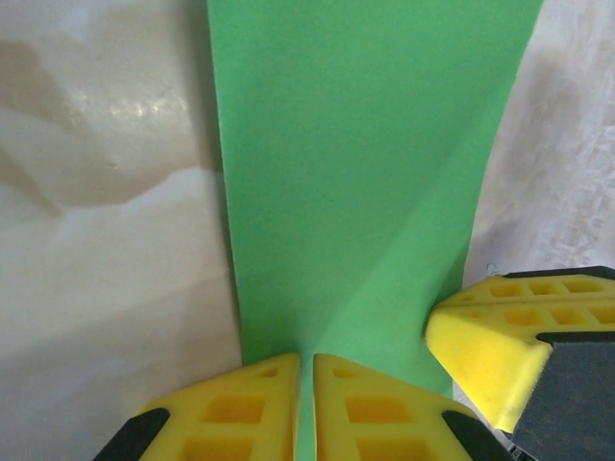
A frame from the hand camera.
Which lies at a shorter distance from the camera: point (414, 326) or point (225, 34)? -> Point (225, 34).
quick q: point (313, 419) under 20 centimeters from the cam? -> Yes.
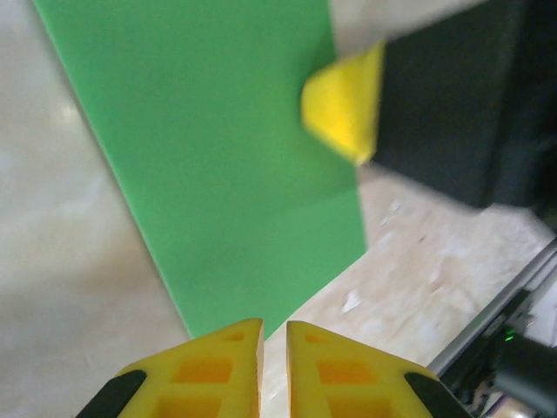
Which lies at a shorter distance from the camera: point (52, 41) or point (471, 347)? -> Point (52, 41).
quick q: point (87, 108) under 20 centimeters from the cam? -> Yes.
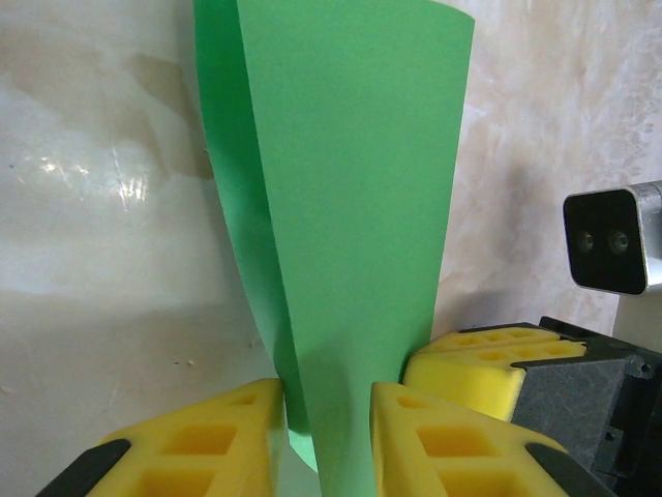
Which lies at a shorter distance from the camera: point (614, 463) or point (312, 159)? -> Point (312, 159).
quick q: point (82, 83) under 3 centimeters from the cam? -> No.
